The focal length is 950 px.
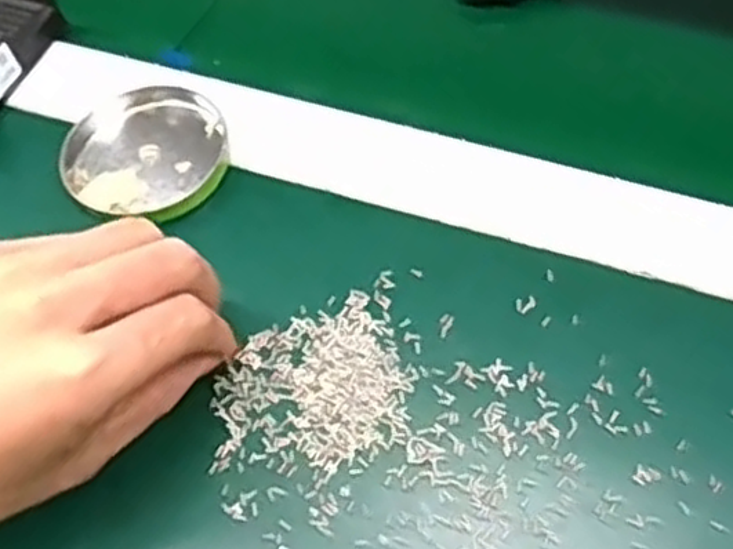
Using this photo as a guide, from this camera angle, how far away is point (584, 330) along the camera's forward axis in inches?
13.24

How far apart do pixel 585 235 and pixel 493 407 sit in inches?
3.14

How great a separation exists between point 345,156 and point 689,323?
0.154m

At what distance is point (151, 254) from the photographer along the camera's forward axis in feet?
1.002

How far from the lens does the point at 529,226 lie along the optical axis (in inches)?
14.30

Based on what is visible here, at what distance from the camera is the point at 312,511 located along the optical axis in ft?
1.038

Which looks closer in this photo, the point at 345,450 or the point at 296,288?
the point at 345,450

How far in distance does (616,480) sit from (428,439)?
6.5 centimetres

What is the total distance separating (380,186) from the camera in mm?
385

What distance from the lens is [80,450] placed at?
0.302 m

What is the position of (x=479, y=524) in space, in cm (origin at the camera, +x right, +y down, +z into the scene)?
(3.7, 8.1, 30.6)

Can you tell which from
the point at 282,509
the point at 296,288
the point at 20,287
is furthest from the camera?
the point at 296,288

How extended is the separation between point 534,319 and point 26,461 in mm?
172

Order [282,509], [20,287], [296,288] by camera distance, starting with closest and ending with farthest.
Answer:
[20,287] → [282,509] → [296,288]

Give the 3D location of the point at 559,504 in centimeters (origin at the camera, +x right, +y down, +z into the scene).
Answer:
(6.3, 7.5, 30.5)

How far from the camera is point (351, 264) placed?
1.200 feet

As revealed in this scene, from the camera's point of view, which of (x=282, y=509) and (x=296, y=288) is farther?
(x=296, y=288)

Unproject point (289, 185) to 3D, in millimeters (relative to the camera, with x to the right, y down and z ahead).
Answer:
(-31, -36, 392)

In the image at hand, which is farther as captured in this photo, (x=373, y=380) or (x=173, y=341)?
(x=373, y=380)

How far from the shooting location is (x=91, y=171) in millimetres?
410

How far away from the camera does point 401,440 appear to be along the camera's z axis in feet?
1.066

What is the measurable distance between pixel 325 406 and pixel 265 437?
2.3 centimetres

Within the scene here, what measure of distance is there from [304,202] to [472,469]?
0.133 metres
